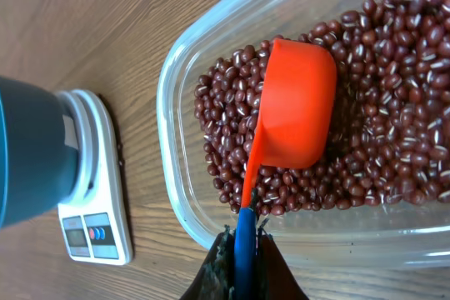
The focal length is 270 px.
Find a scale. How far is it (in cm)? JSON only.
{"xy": [92, 213], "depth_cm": 32.3}
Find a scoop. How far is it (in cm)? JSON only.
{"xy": [301, 75], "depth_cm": 11.2}
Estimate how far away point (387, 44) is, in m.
0.119
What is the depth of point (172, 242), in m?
0.267
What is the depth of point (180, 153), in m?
0.151
